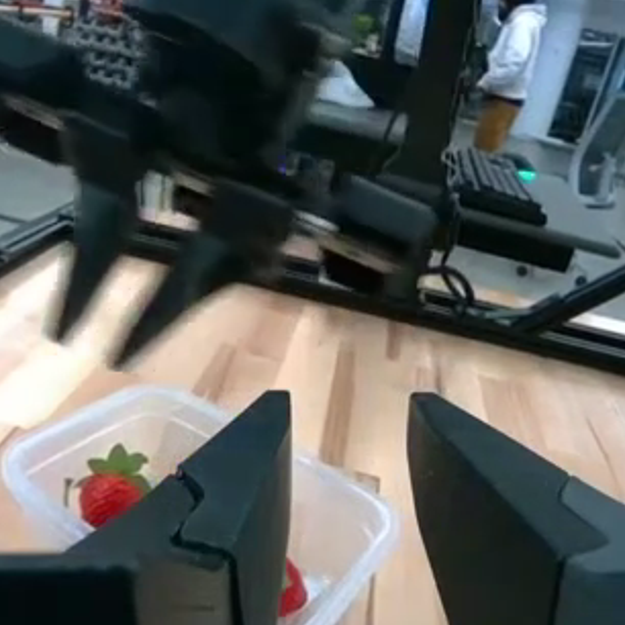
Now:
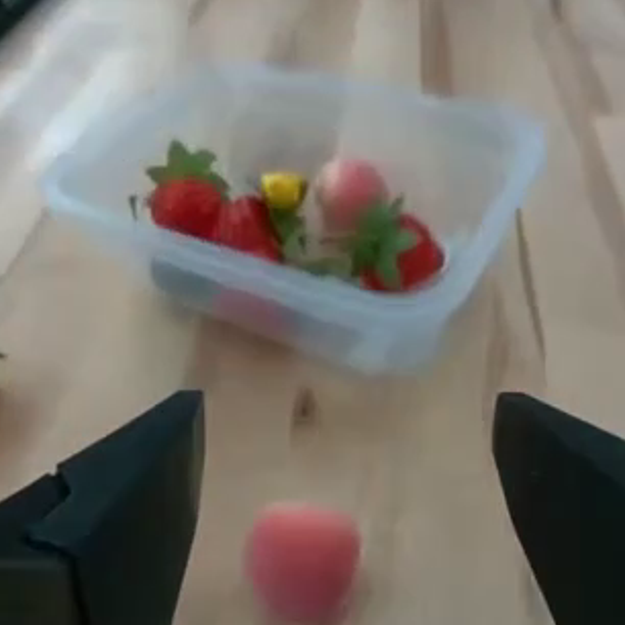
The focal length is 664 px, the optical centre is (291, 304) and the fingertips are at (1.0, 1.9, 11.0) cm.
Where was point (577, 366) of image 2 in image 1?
out of view
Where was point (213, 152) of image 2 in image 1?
[145, 455]
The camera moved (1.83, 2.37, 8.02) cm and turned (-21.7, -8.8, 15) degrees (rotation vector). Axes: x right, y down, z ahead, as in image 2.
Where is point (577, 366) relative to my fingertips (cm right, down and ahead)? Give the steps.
Match in image 1: out of view, so can't triangulate
Depth ≈ 24.5 cm
Right of the camera = (x - centre x) × depth / focal length = (577 - 291) × 24.5 / 664 = 10.6 cm
Down from the camera = (y - centre y) × depth / focal length = (366 - 304) × 24.5 / 664 = 2.3 cm
From the fingertips = (right, down, depth) - fingertips = (10.6, 2.3, 24.5) - (1.0, 1.9, 11.0) = (9.6, 0.4, 13.5) cm
If I closed now, would that point be between the fingertips? no
